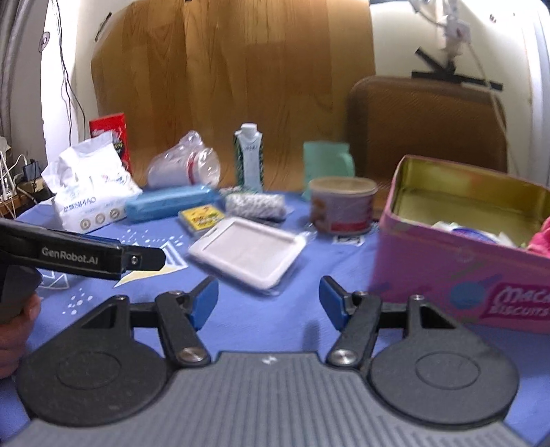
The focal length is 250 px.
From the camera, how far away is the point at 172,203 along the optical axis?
362mm

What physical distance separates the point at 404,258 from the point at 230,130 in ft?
1.556

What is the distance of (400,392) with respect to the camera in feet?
0.130

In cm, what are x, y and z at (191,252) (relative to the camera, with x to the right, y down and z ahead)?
(-7.7, 3.2, 24.8)

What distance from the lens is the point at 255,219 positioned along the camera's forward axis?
29.2 centimetres

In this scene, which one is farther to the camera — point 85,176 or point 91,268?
point 85,176

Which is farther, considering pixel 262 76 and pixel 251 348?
pixel 262 76

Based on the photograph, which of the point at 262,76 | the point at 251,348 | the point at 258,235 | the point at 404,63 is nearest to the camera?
the point at 251,348

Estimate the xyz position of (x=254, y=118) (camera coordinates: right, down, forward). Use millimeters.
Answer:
(-29, -215, 510)

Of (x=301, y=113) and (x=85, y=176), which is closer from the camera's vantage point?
(x=85, y=176)

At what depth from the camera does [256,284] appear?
200 mm

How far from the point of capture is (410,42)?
0.352 m

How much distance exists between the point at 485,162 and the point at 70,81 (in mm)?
1165

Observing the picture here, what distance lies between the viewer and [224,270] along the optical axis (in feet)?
0.723

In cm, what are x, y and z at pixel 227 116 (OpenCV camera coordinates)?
(-9.0, -22.8, 52.4)

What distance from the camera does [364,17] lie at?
0.356 m

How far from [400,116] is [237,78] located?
13.35 inches

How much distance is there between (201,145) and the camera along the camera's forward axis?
524 millimetres

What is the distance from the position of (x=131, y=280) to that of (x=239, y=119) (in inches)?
16.32

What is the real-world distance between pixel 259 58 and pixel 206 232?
15.14 inches

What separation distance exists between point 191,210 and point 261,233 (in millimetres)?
151

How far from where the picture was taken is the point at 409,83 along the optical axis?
1.239 ft

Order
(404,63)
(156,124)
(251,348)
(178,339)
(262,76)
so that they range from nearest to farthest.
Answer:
(178,339), (251,348), (404,63), (262,76), (156,124)
